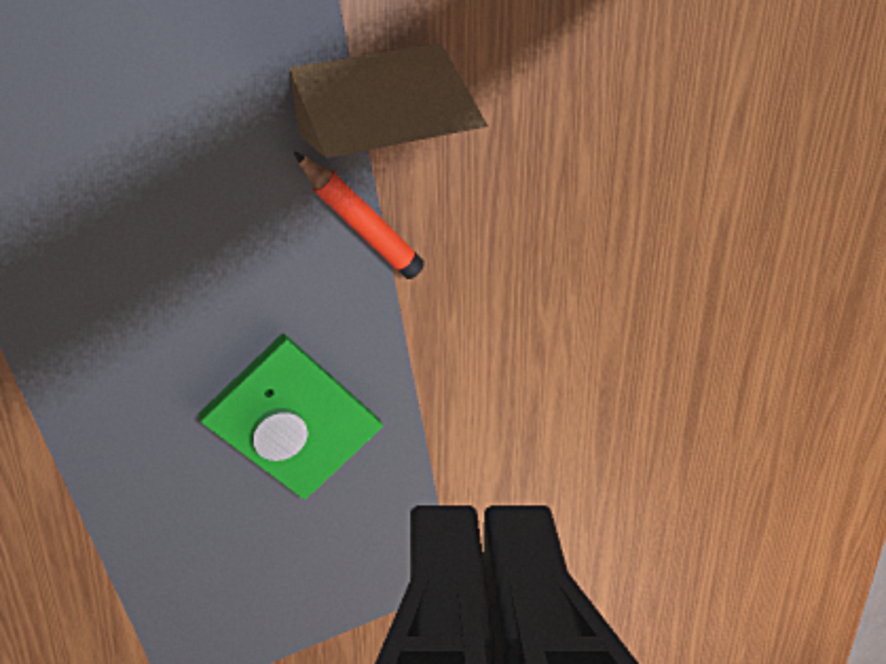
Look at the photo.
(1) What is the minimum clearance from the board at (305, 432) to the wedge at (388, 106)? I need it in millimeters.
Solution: approximately 126 mm
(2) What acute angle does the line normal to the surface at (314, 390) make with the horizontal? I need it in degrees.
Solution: approximately 90°
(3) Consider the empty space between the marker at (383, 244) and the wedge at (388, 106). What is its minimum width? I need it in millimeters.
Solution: approximately 9 mm
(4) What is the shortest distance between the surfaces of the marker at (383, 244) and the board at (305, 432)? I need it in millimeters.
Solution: approximately 79 mm
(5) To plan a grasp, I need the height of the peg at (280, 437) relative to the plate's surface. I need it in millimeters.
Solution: approximately 7 mm
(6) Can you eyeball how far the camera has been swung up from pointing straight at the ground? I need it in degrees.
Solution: approximately 34°
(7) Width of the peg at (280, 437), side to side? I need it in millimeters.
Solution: approximately 36 mm
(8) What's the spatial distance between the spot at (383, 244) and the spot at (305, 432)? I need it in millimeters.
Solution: approximately 136 mm
